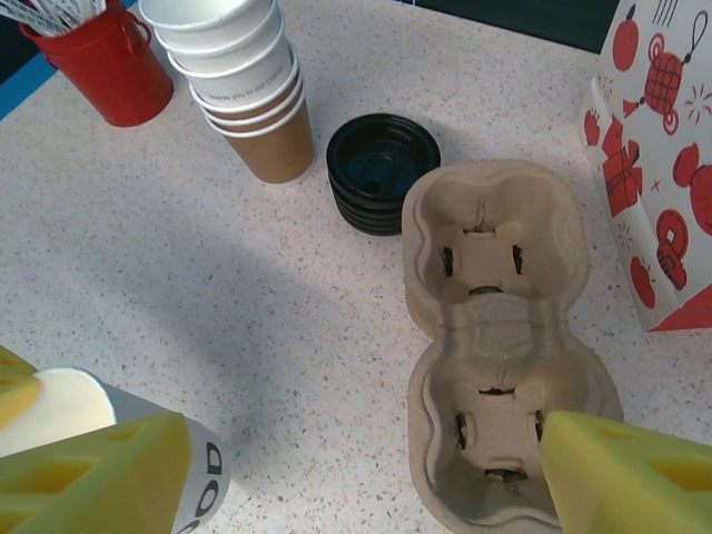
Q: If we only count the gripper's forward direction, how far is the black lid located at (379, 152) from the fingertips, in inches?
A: 12.1 inches.
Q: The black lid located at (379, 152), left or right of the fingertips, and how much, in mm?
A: Right 16 millimeters.
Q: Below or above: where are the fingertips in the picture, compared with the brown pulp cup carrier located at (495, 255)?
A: Below.
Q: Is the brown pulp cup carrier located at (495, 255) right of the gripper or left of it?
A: Right.
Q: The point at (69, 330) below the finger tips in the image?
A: No.
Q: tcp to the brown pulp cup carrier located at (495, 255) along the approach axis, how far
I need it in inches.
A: 7.9 inches.
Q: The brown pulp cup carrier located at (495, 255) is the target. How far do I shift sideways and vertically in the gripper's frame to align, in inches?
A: Right 3.6 inches and down 1.9 inches.
